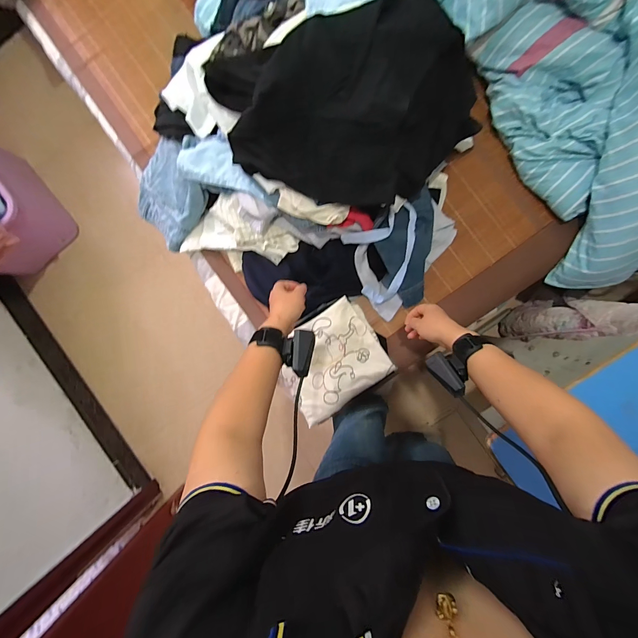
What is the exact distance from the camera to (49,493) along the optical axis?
3.226 feet

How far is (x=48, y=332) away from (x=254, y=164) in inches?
50.74

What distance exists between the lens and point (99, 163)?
1.31 m

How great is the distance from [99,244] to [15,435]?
771mm

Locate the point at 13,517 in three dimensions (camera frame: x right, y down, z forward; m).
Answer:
(-0.848, 0.551, 0.880)

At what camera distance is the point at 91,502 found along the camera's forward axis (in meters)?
1.08

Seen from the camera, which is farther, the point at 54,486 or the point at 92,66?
the point at 54,486

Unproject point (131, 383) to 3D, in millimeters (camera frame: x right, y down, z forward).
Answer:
(-823, 281, 1390)

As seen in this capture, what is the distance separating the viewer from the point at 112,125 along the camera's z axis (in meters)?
0.87

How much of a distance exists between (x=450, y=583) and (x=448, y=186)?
2.832 ft

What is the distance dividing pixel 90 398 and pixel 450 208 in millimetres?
1521

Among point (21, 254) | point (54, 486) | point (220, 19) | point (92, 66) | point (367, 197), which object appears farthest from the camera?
point (21, 254)

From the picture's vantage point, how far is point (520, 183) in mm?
817

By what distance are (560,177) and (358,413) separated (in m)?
0.75

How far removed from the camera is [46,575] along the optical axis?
86.4 centimetres

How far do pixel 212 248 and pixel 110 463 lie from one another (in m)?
0.99

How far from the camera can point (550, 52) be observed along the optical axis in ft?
2.26

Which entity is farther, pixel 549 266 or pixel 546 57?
pixel 549 266

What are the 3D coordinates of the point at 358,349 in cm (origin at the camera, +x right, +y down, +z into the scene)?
(9.9, 7.6, 80.0)

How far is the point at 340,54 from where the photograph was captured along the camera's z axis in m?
0.53

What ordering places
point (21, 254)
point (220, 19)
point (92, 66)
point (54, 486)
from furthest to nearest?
1. point (21, 254)
2. point (54, 486)
3. point (92, 66)
4. point (220, 19)

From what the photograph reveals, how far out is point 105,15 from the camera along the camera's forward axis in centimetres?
89.7
